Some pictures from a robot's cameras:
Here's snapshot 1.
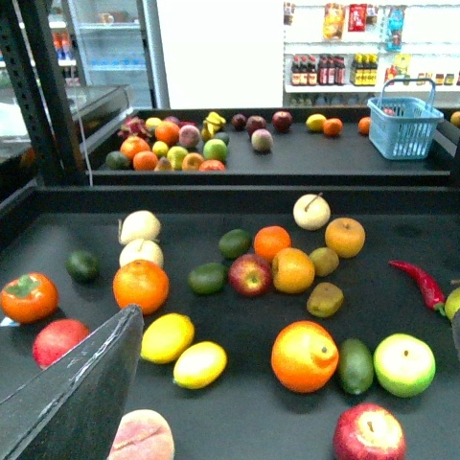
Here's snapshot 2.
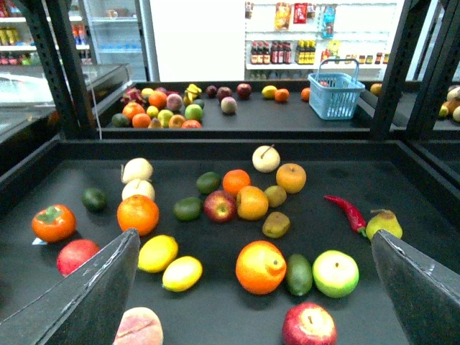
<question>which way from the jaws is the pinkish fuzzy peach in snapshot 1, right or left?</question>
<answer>Left.</answer>
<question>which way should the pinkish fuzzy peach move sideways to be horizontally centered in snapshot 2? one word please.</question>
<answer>Right.</answer>
